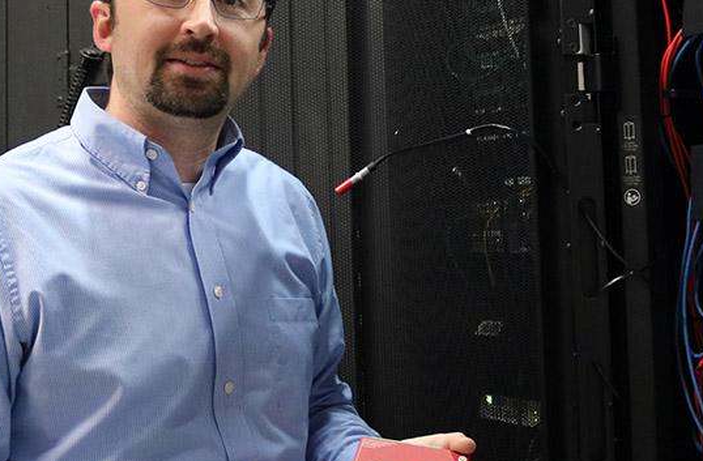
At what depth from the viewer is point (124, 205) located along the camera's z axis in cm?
110

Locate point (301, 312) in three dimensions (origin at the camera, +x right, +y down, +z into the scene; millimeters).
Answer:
(-56, 93, 1213)

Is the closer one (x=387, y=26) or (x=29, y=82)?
(x=387, y=26)

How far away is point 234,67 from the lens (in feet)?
3.76

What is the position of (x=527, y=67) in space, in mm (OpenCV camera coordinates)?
(262, -244, 1558)

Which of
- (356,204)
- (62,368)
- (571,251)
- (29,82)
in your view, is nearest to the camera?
(62,368)

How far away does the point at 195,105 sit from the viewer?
111cm

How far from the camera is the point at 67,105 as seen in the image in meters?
2.32

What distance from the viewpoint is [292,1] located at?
1883mm

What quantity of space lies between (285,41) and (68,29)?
2.23 feet

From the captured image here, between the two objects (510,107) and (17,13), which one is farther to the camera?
(17,13)

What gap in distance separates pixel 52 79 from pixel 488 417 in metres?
1.31

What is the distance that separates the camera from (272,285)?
119 cm

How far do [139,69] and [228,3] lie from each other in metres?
0.12

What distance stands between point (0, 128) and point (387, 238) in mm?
1178

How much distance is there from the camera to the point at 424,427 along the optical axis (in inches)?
68.0

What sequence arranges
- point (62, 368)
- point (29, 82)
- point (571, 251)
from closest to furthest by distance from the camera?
point (62, 368), point (571, 251), point (29, 82)

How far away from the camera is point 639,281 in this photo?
1518mm

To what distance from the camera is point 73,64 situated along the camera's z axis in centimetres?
233

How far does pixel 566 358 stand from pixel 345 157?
536 mm

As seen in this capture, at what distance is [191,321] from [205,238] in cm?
10

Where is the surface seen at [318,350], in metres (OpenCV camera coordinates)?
(-0.04, 0.15, 1.30)
